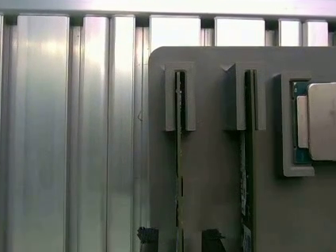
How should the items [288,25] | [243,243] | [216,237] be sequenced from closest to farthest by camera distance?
[216,237] → [243,243] → [288,25]

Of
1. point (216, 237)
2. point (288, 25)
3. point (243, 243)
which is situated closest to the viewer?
point (216, 237)

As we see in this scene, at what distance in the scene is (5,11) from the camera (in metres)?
0.185

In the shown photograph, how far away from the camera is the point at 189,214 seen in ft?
0.588

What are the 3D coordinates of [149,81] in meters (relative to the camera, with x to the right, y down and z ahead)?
(-0.011, -0.026, 0.182)

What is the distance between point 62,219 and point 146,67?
104mm

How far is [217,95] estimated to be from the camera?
0.182 m

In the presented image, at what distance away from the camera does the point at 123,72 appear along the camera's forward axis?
0.619ft

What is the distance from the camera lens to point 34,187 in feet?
0.604

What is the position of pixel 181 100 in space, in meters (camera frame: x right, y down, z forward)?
(0.007, -0.013, 0.160)

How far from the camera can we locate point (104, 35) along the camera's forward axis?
0.619ft

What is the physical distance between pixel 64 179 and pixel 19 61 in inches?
2.99

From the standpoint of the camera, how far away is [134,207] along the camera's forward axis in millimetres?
187

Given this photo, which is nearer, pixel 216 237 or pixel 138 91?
pixel 216 237

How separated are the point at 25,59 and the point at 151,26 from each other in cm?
7.8

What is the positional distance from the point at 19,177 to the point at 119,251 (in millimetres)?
75

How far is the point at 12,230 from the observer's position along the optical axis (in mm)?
183

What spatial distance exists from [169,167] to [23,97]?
0.097 m

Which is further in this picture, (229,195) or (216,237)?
(229,195)

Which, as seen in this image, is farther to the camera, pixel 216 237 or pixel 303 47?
pixel 303 47

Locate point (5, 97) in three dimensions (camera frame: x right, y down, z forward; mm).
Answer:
(-98, -17, 185)

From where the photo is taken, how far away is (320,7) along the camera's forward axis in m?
0.194

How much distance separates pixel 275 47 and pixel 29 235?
183mm
